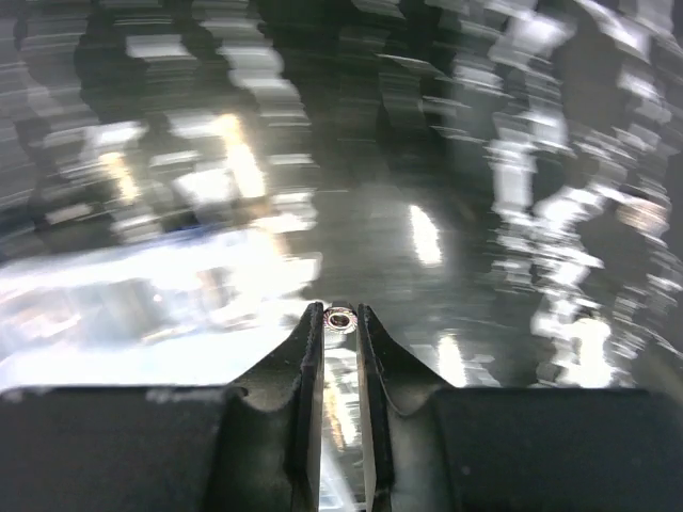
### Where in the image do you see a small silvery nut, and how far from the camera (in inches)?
(x=339, y=316), 5.8 inches

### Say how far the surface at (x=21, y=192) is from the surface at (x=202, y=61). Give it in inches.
5.0 inches.

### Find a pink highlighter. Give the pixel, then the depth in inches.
I can't tell, because I don't see any pink highlighter.

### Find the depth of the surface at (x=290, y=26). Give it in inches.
6.8 inches.

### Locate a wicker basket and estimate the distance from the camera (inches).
The camera can't see the wicker basket from here.

